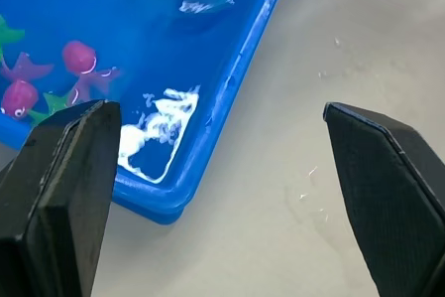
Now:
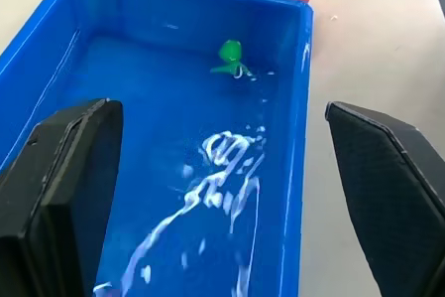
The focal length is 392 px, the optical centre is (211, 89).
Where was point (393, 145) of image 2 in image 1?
on the gripper
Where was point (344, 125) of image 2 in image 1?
on the gripper
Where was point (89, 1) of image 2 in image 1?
out of view
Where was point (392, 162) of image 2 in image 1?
on the gripper
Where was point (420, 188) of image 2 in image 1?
on the gripper
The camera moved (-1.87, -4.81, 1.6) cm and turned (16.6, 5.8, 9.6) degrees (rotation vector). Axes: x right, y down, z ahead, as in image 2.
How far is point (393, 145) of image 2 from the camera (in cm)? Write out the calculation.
Match in image 1: it moves with the camera, so can't triangulate
Estimated depth: about 7.0 cm
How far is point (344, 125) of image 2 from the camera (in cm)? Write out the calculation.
Match in image 1: it moves with the camera, so can't triangulate
Estimated depth: about 8.9 cm
